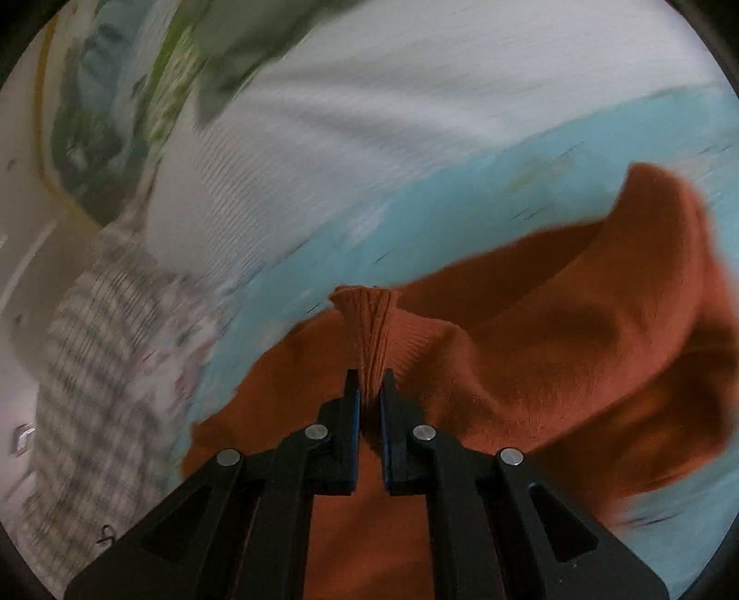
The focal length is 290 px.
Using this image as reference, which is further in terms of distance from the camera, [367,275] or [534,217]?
[367,275]

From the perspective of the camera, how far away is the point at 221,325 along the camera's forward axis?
65.2 centimetres

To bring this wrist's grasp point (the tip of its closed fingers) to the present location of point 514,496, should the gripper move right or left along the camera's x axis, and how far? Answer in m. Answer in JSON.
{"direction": "right", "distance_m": 0.033}

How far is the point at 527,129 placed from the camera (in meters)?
0.26

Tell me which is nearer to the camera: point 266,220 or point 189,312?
point 266,220

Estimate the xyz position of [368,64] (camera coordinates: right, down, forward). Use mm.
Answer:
(2, -283, 247)

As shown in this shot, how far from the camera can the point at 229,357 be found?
575 mm

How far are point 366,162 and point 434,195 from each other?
104mm

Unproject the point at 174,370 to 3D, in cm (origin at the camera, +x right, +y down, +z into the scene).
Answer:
(-49.3, 16.9, 59.6)

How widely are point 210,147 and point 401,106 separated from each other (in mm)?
306

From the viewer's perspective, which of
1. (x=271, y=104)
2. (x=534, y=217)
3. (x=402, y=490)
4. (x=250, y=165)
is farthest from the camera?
(x=250, y=165)

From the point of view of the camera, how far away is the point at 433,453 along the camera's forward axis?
6.6 centimetres

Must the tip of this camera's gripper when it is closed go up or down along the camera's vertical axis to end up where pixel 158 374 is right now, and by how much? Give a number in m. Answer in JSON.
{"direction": "down", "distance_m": 0.144}

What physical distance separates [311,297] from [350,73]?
32.6 centimetres

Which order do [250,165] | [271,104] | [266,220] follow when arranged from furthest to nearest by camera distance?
[266,220]
[250,165]
[271,104]

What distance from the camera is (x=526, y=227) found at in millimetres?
228

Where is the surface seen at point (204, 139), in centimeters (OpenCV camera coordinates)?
(-26.1, -26.8, 34.7)

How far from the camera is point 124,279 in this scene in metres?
0.60

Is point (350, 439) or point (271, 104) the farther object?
point (271, 104)

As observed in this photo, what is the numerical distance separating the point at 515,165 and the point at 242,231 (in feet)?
1.58

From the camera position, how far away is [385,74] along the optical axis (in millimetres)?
253

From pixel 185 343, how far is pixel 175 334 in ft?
0.17

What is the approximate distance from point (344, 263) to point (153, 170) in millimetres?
819

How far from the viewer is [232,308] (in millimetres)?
676

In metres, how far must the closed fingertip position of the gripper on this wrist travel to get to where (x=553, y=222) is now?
0.21

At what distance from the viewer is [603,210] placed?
6.57 inches

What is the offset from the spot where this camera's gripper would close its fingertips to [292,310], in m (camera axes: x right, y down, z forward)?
(-0.123, -0.028, 0.331)
